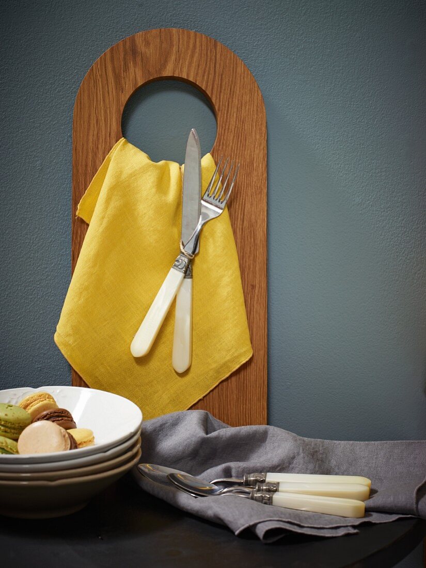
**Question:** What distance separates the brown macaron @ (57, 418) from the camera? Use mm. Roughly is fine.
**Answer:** 606

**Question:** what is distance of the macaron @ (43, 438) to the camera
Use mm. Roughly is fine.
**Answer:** 558

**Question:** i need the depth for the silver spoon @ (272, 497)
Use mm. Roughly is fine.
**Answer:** 592

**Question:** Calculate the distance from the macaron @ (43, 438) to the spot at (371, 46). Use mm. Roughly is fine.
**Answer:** 548

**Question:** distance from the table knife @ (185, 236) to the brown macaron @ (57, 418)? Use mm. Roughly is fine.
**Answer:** 246

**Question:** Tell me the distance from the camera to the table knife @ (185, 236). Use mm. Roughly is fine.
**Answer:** 766

